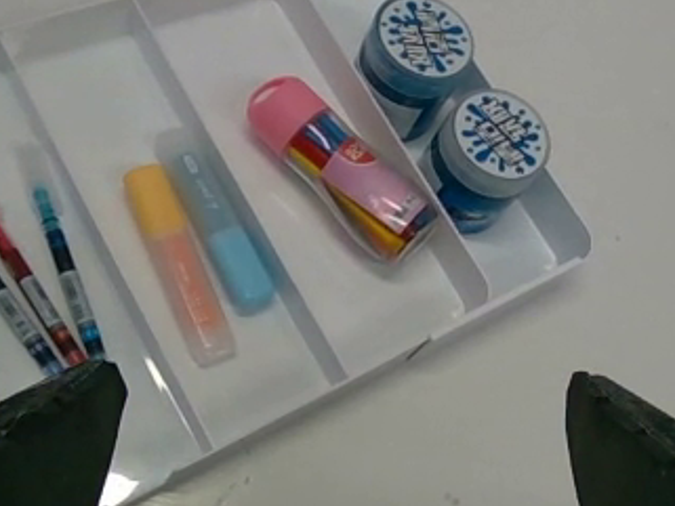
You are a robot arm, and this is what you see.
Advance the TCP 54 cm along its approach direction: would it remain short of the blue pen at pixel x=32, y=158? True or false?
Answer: false
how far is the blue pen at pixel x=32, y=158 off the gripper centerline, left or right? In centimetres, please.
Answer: left by 18.8 cm
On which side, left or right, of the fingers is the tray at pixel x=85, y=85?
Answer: left
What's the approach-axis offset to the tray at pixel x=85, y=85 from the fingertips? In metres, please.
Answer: 0.324 m
